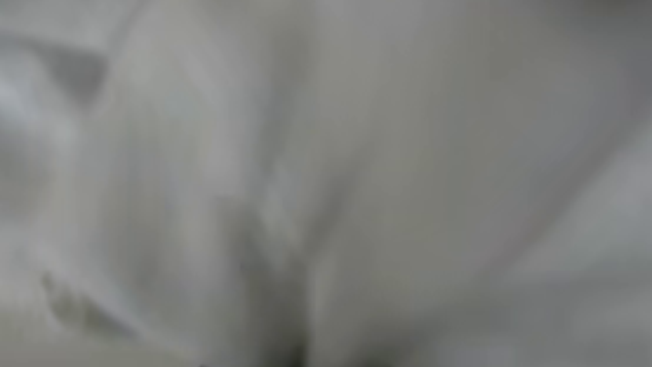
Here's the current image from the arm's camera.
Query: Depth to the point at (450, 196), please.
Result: 9.3 centimetres
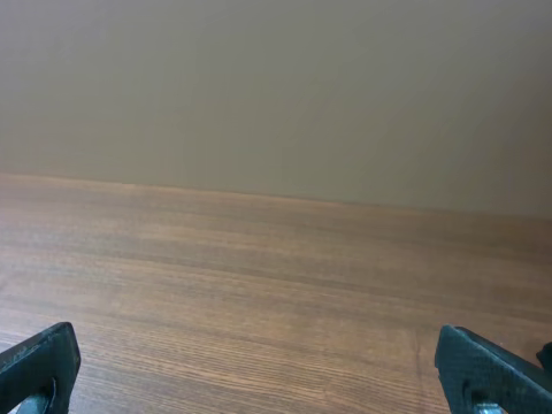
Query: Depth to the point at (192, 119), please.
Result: 59.9 centimetres
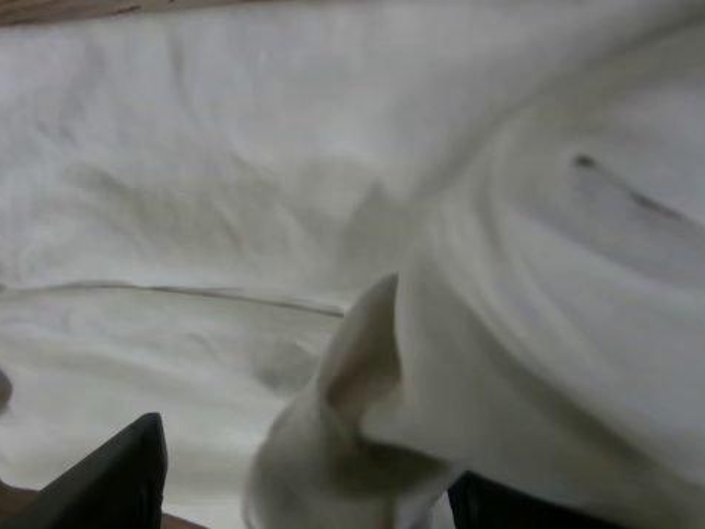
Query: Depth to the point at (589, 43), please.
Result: 9.0 centimetres
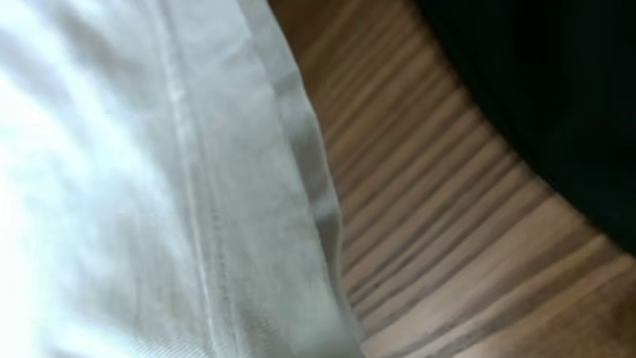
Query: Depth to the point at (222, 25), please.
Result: 19.0 centimetres
